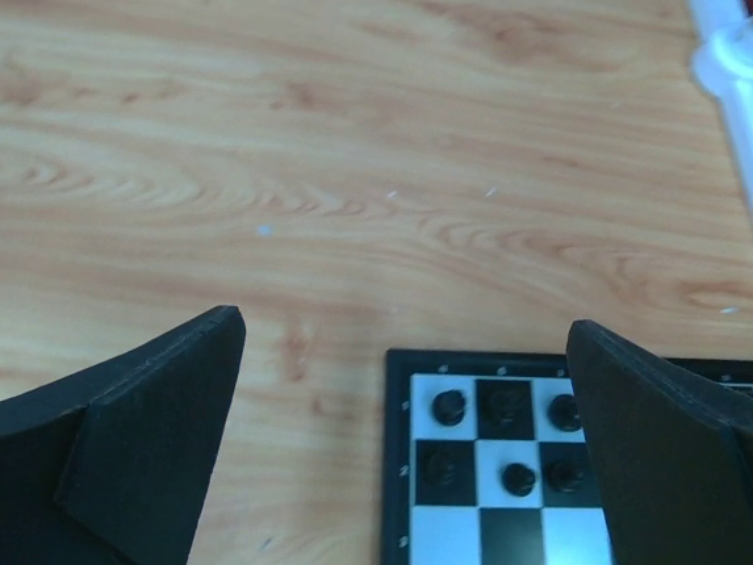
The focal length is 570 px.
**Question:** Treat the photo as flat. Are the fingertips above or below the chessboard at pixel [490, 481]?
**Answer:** above

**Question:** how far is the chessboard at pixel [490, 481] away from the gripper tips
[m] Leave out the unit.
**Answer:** 0.163

